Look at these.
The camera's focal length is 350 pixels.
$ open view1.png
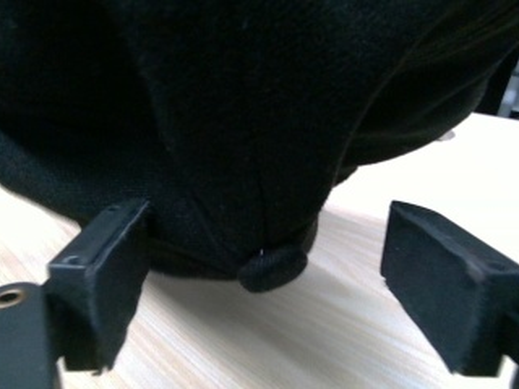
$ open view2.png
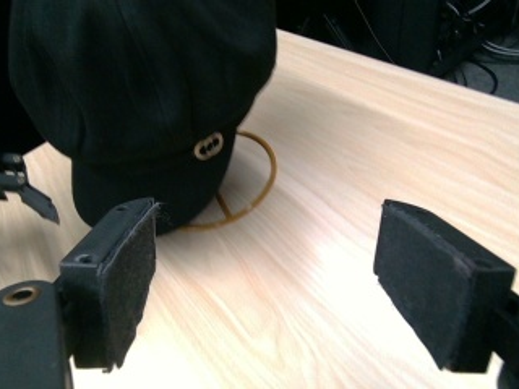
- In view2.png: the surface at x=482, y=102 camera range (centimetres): 40.9
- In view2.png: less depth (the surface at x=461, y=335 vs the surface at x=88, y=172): surface at x=461, y=335
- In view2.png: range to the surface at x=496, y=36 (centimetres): 154.5
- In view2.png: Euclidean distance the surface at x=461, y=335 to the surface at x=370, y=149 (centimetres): 33.9
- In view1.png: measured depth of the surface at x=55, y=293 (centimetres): 6.1
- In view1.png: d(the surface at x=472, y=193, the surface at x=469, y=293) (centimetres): 30.0
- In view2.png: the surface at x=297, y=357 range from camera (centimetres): 26.8
